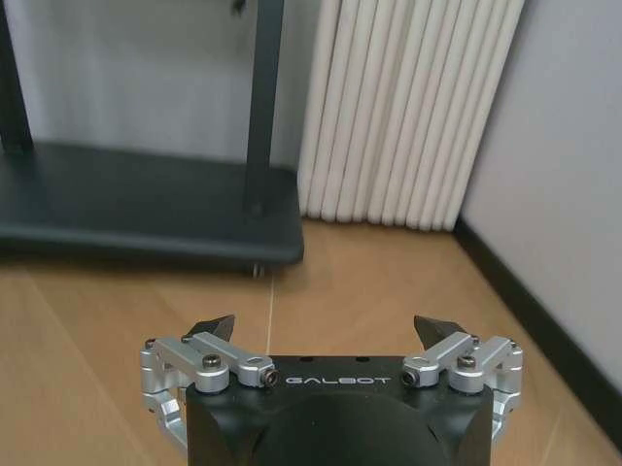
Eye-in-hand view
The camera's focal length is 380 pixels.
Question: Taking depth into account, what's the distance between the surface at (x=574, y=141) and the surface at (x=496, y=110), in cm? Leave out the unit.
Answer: 25.2

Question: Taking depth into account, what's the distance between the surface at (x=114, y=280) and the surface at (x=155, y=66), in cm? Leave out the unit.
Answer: 53.6

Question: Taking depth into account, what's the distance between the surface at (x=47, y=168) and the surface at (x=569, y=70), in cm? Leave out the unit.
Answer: 99.9

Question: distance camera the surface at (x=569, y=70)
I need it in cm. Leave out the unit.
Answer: 61.6

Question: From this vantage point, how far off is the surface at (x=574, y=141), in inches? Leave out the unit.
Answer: 23.4

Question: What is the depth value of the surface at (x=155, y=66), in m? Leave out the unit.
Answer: 0.881

